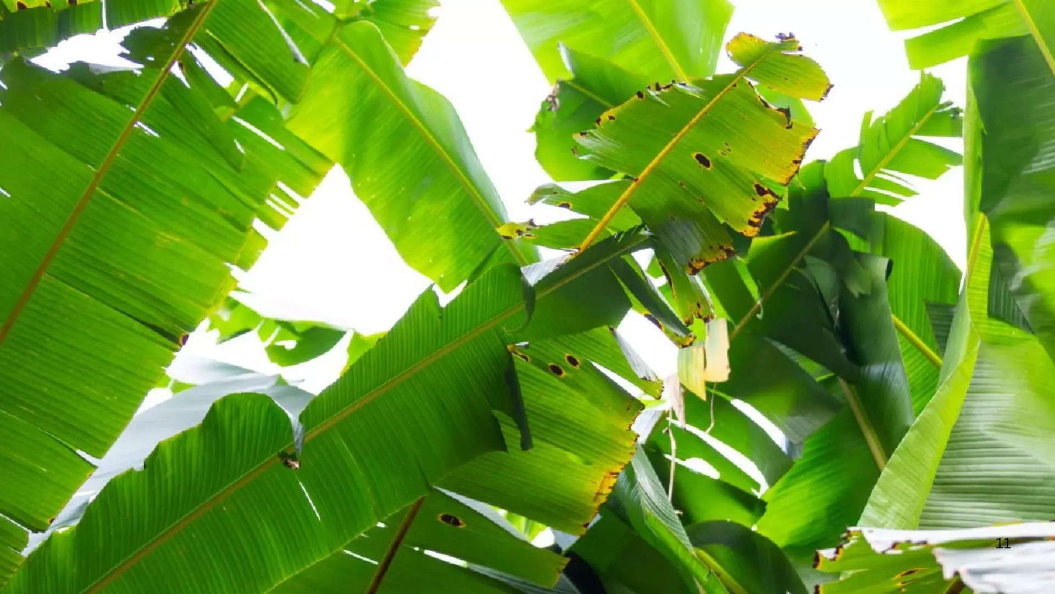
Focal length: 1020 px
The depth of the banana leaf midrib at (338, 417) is 2.2 metres.
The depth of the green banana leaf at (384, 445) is 2.2 metres.
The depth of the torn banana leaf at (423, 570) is 2.3 metres.
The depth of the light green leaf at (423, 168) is 2.9 metres.
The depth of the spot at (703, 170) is 2.3 metres.
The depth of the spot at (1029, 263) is 2.4 metres.
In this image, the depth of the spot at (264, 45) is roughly 2.2 metres.
